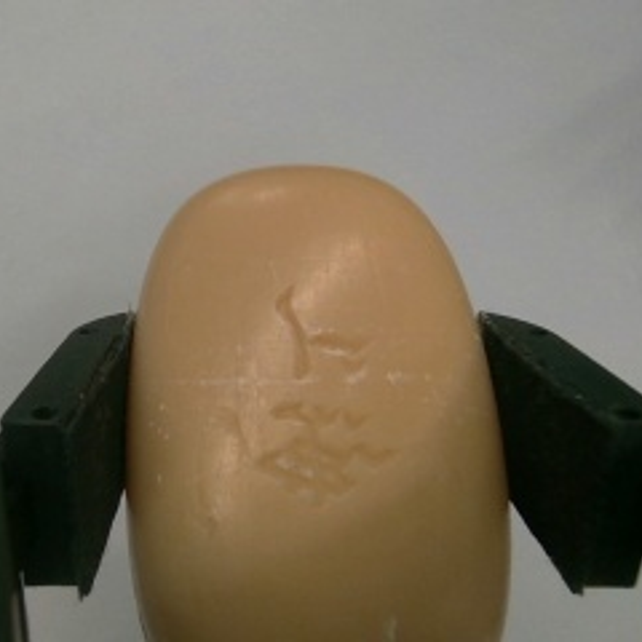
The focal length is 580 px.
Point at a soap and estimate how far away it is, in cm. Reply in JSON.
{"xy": [316, 485], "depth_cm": 7.2}
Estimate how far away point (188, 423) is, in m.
0.077
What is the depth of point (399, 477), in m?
0.073
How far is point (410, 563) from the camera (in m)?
0.071
